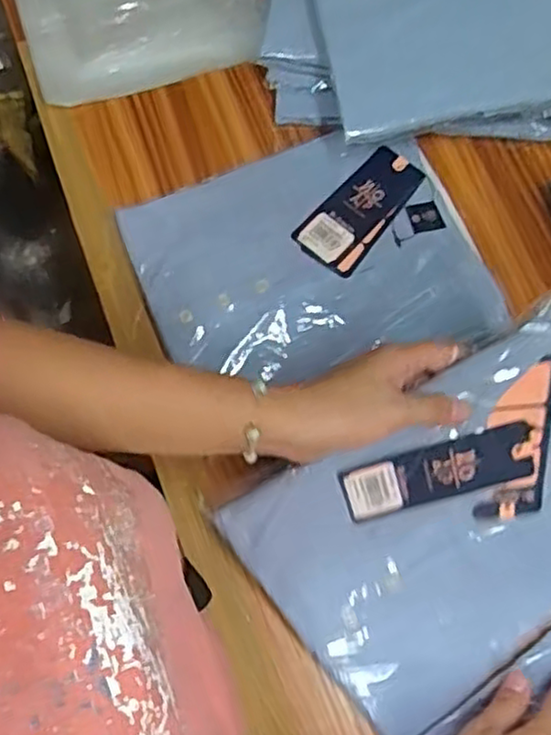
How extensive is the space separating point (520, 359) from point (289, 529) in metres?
0.177

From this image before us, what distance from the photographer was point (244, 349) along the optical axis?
20.55 inches

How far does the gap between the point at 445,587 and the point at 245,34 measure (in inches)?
19.02

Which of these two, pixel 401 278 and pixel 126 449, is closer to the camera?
pixel 126 449

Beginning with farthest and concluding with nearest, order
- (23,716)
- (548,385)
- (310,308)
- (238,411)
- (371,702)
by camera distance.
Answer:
(310,308)
(371,702)
(548,385)
(238,411)
(23,716)

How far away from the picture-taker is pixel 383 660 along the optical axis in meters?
0.473

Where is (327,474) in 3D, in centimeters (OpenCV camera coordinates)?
(3.2, 6.8, 44.0)

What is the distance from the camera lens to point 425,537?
46.2cm

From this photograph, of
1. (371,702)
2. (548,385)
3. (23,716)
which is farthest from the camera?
(371,702)

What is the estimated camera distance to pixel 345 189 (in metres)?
0.569

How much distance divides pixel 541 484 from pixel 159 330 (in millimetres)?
288

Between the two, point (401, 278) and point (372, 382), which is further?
point (401, 278)

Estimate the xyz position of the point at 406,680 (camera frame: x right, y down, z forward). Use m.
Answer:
(0.089, 0.213, 0.473)

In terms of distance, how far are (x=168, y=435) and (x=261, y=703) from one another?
0.228 m

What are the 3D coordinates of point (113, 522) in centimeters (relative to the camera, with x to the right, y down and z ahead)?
(-6.3, 6.0, 26.6)

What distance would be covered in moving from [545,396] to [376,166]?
0.254 meters

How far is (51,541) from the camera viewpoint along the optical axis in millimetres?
222

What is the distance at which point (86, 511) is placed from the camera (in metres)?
0.244

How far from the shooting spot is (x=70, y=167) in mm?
582

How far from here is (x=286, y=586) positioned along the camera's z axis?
18.20 inches

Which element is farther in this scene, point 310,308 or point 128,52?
point 128,52

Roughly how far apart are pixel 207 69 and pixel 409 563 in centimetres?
45.5

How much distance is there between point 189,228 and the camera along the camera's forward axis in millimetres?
552
